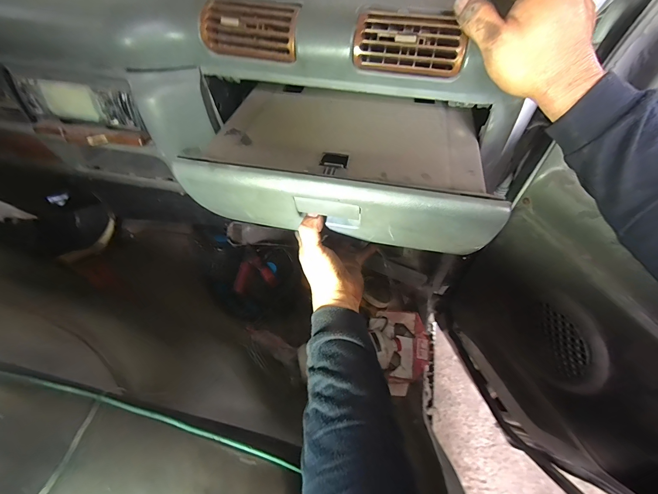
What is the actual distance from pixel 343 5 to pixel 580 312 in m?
0.521

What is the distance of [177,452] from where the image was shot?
283 mm

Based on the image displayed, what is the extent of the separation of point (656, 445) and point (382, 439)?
40.2cm

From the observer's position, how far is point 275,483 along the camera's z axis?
0.950 ft

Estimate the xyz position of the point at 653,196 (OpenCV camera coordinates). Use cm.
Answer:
(25.3, -4.0, 24.1)

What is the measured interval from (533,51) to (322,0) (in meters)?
0.269

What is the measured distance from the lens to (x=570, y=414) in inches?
19.99

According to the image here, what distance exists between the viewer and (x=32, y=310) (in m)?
0.471

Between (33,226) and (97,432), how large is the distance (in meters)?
0.734

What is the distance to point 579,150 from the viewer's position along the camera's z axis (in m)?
0.269

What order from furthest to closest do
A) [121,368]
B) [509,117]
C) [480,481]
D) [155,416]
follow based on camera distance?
[480,481], [121,368], [509,117], [155,416]

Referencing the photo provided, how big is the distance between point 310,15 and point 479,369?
0.816m

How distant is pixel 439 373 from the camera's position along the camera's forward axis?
1381mm

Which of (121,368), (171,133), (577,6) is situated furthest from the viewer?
(121,368)

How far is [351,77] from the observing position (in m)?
0.336

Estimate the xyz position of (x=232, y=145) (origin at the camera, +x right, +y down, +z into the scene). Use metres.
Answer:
(-0.114, -0.119, 0.366)

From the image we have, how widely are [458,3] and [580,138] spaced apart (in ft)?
0.527

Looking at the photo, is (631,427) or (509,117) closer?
(509,117)

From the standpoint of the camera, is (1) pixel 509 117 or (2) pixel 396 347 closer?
(1) pixel 509 117

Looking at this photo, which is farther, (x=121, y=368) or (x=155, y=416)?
(x=121, y=368)

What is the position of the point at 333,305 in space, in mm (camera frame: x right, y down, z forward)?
(5, 66, 354)

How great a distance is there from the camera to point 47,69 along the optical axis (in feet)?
1.276

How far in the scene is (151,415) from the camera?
0.303 meters
